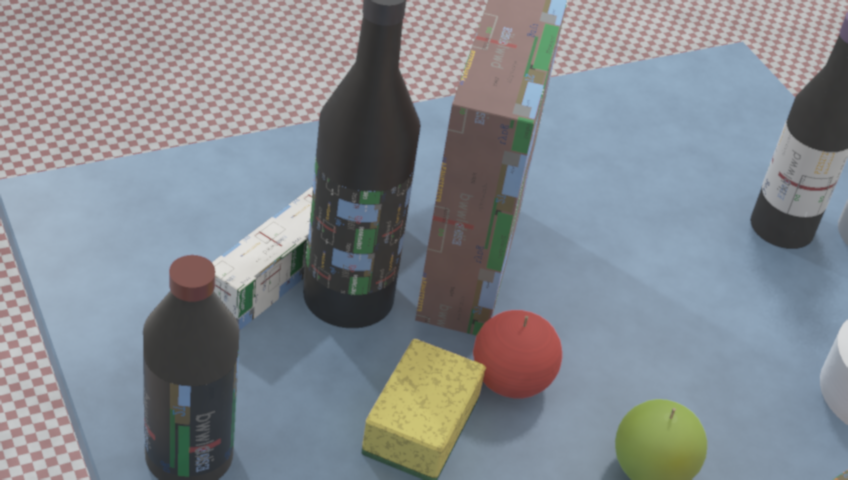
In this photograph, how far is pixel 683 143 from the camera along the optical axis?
55.96 inches

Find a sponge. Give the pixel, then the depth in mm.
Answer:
(422,410), 1088 mm

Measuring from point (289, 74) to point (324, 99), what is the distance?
86mm

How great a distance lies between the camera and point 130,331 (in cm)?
116.3

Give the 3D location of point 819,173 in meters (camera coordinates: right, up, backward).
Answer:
(0.340, 0.057, -1.266)

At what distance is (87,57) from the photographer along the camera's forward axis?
8.089ft

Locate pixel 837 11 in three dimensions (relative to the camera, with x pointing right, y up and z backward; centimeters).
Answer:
(80.0, 44.2, -284.7)

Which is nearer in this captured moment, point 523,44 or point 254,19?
point 523,44

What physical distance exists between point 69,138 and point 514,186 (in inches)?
54.29

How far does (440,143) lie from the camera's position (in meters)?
1.377

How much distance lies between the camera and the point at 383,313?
120.0 cm

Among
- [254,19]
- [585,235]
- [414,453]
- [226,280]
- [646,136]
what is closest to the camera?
[414,453]

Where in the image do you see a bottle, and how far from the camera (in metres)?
(362, 179), 1.083 metres

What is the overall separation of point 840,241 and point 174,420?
2.157ft

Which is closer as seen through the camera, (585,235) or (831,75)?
(831,75)

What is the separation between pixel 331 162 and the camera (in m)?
1.085

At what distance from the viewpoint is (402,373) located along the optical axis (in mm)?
1112

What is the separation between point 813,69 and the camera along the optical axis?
8.845 feet

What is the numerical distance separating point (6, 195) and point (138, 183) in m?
0.112
